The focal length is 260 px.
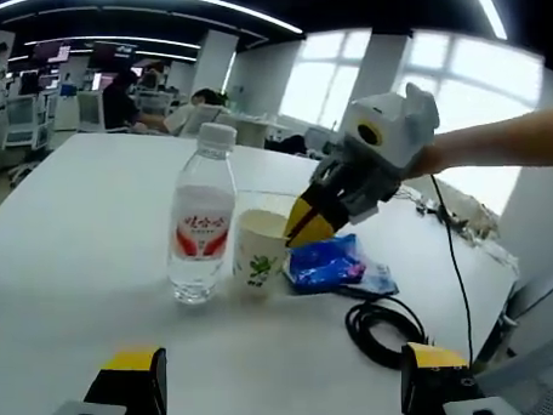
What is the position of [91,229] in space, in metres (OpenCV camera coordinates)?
(-0.270, 0.023, 0.303)

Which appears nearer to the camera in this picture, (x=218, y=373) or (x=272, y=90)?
(x=218, y=373)

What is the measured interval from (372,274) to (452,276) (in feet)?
1.079

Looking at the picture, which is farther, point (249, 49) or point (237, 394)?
point (249, 49)

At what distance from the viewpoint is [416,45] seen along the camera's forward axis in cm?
237.8

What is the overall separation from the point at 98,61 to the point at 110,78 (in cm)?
31.0

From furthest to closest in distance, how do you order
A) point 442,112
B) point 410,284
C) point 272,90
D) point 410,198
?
point 272,90
point 442,112
point 410,198
point 410,284

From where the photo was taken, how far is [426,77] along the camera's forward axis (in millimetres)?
2317

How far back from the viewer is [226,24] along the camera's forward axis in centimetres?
437.4

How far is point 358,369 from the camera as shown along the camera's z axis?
21.8 cm

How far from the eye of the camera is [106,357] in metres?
0.152

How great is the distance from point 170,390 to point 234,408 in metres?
0.053

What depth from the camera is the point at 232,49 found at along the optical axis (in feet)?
16.856

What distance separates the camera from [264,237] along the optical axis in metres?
0.249

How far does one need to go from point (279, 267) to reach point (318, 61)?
4503 mm

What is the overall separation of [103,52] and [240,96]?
3.975 m

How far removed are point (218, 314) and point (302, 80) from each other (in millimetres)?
4664

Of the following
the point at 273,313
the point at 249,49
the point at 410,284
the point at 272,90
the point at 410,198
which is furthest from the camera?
the point at 249,49

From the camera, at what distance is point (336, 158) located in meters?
0.267

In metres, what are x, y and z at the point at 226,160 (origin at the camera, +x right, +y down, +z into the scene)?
(-0.042, -0.040, 0.212)

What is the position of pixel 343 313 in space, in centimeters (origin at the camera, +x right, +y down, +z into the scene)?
(8.7, 13.4, 30.0)

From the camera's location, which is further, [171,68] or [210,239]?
[171,68]

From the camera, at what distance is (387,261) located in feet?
1.591
